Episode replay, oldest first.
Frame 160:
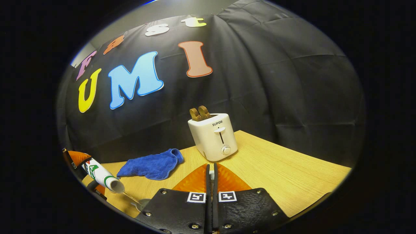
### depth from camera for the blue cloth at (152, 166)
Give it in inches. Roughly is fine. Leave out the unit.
13

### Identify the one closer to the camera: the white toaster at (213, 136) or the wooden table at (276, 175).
wooden table

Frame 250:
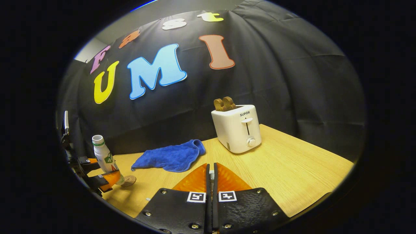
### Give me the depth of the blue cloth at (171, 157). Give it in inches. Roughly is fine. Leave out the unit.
15

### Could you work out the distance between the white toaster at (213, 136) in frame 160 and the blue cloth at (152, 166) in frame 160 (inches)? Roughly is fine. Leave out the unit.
11

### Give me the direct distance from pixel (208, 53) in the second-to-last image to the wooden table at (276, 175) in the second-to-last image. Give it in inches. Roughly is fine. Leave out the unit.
30

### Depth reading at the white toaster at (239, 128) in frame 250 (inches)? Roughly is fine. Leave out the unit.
12

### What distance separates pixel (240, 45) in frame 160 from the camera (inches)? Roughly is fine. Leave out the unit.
18

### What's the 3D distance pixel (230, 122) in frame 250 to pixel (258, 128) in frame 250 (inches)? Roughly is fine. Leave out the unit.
4

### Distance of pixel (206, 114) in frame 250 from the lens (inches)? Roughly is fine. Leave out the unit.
21

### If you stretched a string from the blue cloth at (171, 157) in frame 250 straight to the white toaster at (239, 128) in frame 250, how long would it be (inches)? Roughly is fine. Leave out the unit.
11

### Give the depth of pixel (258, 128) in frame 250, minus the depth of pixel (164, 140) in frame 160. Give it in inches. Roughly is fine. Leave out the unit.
-8

